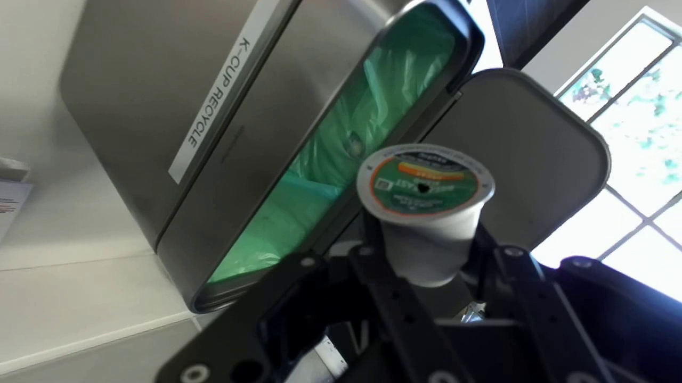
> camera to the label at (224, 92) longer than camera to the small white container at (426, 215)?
yep
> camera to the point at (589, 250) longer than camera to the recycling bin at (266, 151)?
yep
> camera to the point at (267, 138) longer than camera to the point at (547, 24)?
nope
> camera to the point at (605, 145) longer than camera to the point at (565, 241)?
nope
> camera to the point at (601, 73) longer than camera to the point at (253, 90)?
yep
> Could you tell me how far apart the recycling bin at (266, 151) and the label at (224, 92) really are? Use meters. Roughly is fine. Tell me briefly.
About 0.04 m apart.
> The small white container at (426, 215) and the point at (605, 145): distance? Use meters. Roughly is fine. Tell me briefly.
Around 0.17 m.
